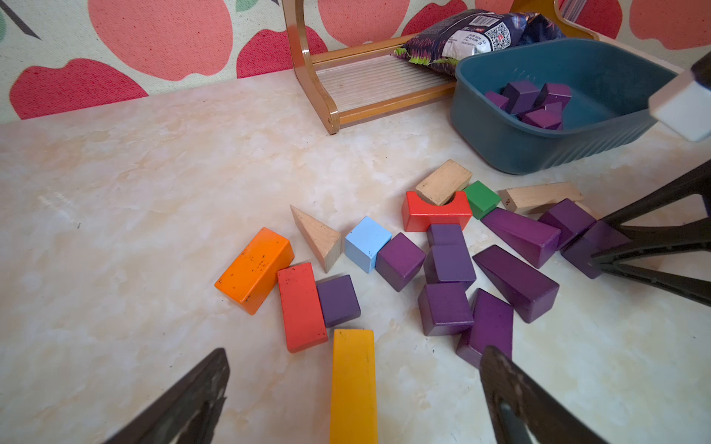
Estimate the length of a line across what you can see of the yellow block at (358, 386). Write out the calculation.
True size: about 2.9 cm
Edges: (331, 386), (375, 386)
Size in the image = 375 - 331 = 44 px
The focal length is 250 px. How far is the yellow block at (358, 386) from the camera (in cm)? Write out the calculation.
Depth = focal length * true size / size in the image = 250 * 2.9 / 44 = 16.5 cm
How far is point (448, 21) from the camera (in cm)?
39.9
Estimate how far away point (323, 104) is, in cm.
33.0
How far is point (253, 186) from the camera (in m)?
0.287
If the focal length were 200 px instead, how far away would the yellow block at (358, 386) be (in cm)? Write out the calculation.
Depth = focal length * true size / size in the image = 200 * 2.9 / 44 = 13.2 cm
